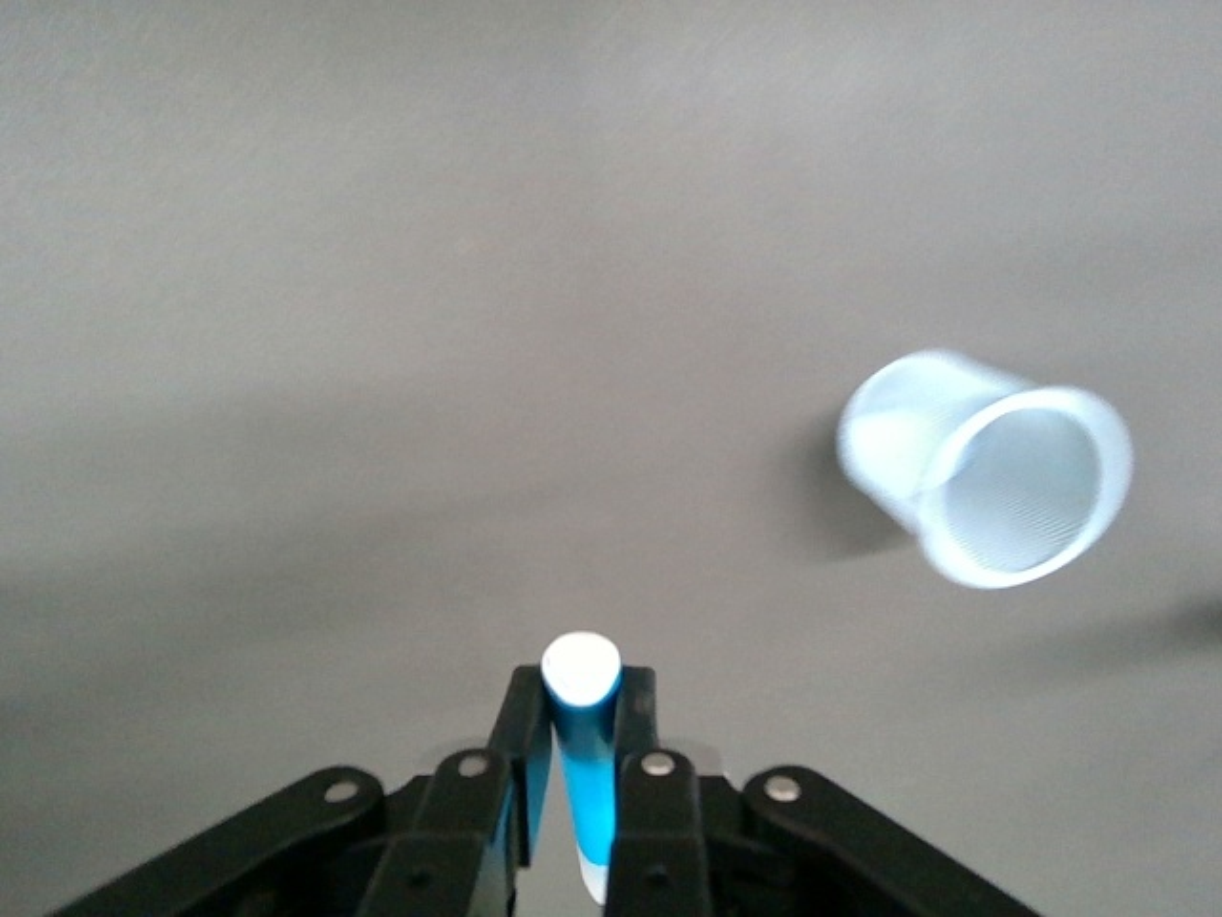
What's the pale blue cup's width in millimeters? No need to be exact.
93 millimetres
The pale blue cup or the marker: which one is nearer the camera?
The marker
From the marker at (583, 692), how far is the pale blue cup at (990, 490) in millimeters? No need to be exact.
320 millimetres
